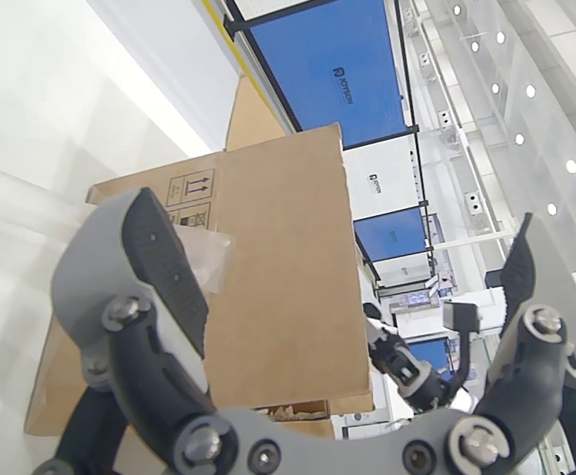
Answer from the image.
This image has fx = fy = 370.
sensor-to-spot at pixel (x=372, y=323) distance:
21.0 in
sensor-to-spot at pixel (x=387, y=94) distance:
110.2 in
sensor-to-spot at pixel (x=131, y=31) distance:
59.1 in
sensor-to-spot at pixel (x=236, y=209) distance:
13.0 in
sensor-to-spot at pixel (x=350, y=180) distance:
149.1 in
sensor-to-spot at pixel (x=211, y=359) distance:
11.3 in
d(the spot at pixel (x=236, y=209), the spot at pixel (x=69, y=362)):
7.2 in
